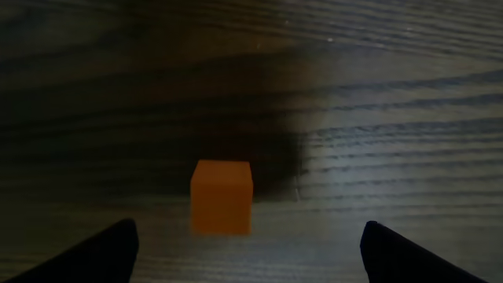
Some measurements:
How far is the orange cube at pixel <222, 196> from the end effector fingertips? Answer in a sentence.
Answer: The straight-line distance between the gripper tips and the orange cube at pixel <222, 196> is 0.018 metres.
